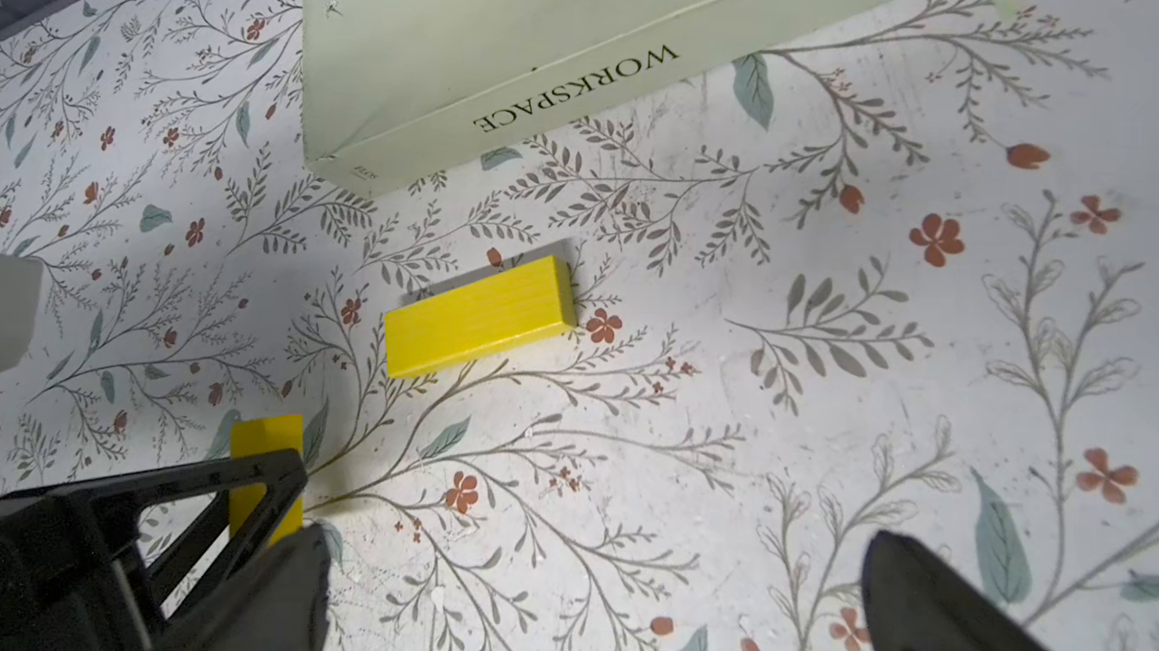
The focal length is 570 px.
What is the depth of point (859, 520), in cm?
19.0
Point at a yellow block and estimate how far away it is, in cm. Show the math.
Pixel: (512, 308)
Edge pixels: (467, 285), (488, 355)
Size in the image = √((488 - 467)² + (355 - 285)²) = 73 px
Real size ≈ 3.1 cm
Distance from the camera = focal length · real size / size in the image = 570 · 3.1 / 73 = 24.2 cm
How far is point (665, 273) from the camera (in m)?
0.236
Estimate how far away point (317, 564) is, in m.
0.089
